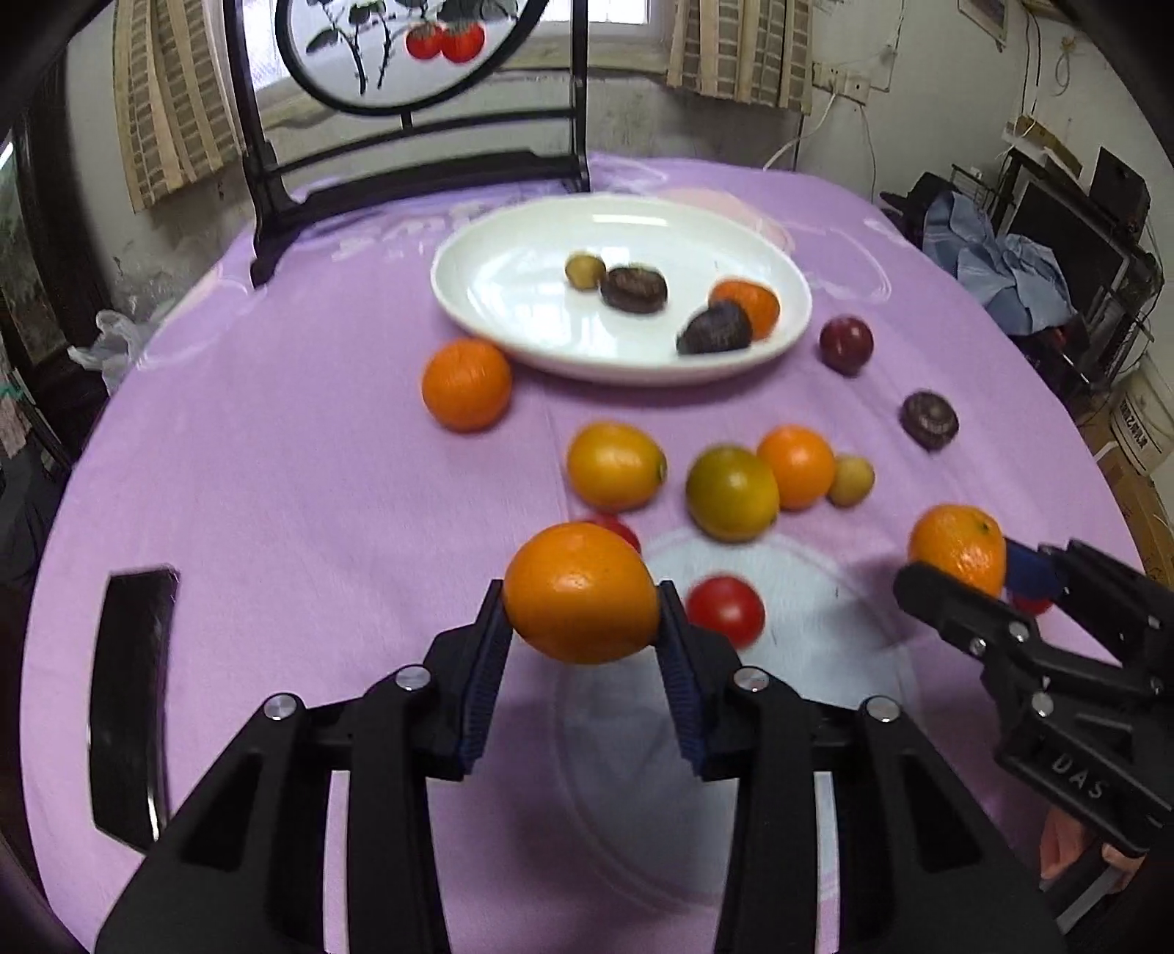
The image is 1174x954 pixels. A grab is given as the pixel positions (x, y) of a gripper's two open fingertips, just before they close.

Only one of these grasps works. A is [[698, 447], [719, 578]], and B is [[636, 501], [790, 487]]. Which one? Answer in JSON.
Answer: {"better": "A", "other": "blocked"}

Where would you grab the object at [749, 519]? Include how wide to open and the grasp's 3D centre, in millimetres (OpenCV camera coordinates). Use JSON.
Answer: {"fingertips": [[685, 445], [765, 580]], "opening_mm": 74, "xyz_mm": [62, 11, 189]}

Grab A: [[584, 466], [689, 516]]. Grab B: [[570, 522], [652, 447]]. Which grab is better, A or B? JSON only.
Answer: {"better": "B", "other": "finger_hits_object"}

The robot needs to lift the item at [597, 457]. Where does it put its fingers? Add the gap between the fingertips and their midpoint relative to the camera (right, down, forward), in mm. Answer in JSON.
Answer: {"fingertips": [[565, 424], [660, 549]], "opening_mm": 76, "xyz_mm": [12, -1, 196]}

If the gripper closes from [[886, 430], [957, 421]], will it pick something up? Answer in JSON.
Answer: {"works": true}

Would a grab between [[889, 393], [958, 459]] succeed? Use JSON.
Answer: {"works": true}

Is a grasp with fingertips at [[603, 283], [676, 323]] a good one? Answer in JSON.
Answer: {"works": false, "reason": "finger_hits_object"}

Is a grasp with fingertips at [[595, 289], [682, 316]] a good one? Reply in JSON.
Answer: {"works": false, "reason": "finger_hits_object"}

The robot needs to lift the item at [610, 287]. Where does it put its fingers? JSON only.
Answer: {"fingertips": [[556, 277], [676, 314]]}

